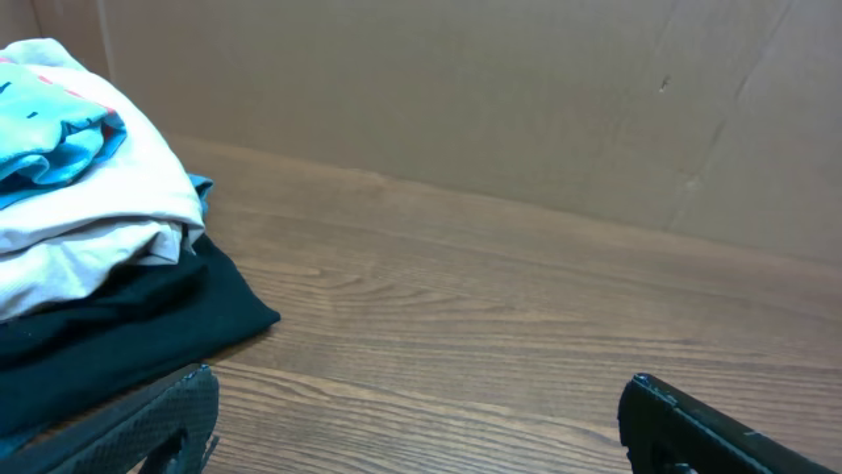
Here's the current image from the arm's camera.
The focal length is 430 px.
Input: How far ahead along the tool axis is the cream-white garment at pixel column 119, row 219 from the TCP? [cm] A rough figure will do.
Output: Roughly 16 centimetres.
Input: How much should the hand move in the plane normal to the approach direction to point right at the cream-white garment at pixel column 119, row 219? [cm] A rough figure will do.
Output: Left by 18 centimetres, down by 3 centimetres.
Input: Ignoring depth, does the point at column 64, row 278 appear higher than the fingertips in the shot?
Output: Yes.
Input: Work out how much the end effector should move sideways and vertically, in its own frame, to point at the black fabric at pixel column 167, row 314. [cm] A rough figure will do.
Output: Left by 17 centimetres, down by 9 centimetres.
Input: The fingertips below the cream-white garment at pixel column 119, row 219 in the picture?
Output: Yes.
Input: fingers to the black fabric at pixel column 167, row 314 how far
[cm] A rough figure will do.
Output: Roughly 25 centimetres.
